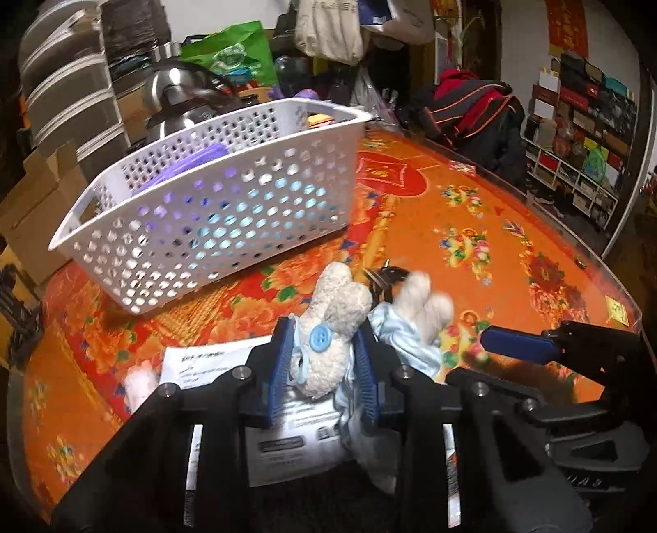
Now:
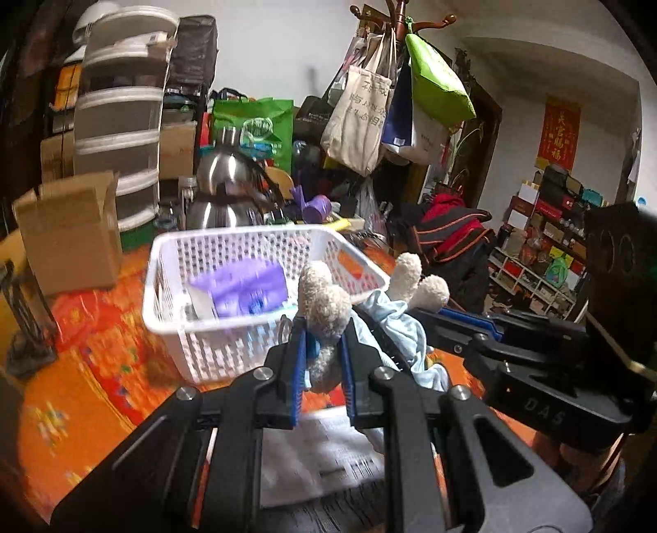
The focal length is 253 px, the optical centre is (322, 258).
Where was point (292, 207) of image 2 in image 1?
hidden
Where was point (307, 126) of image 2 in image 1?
[285, 41]
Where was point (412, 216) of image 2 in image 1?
[423, 101]
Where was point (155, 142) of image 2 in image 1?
[107, 98]
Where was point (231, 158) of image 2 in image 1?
[173, 70]
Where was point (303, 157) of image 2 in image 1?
[290, 71]
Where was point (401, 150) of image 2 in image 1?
[384, 27]
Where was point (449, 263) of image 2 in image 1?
[475, 138]
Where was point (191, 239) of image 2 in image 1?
[136, 160]
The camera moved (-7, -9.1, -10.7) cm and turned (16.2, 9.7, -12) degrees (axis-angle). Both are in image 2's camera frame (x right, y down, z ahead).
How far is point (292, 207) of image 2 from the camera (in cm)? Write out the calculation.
In image 1: hidden, so can't triangulate
Depth ≈ 72.0 cm
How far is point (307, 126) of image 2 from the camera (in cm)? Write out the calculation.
In image 1: (285, 41)
Lens distortion: too large to triangulate
Depth ≈ 115.2 cm
